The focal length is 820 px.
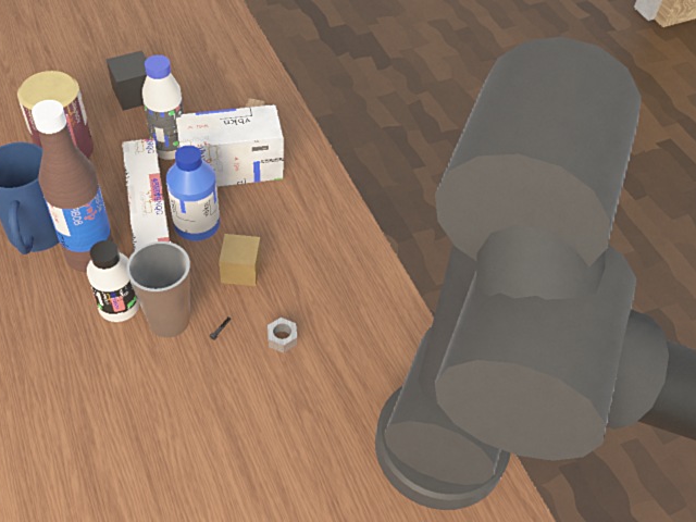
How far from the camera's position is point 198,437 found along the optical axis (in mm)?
856

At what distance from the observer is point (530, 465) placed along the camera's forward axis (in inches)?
73.98

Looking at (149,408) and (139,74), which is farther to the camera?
(139,74)

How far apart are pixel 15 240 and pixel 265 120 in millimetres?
337

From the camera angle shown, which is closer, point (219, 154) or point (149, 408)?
point (149, 408)

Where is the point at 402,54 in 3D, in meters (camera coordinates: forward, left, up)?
(2.740, -0.183, 0.686)

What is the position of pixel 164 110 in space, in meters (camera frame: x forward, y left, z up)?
(1.026, 0.230, 0.189)

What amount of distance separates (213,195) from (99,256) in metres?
0.167

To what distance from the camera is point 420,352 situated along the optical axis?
2.598 ft

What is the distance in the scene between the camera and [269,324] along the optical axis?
3.039 ft

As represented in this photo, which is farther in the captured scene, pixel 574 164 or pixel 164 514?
pixel 164 514

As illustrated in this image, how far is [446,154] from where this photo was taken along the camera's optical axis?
246.8 cm

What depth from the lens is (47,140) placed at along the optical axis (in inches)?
32.39

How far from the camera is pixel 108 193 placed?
1.052 metres

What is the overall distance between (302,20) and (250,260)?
2049 mm

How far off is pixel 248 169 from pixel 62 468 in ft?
1.421

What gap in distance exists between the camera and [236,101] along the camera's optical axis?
46.11 inches
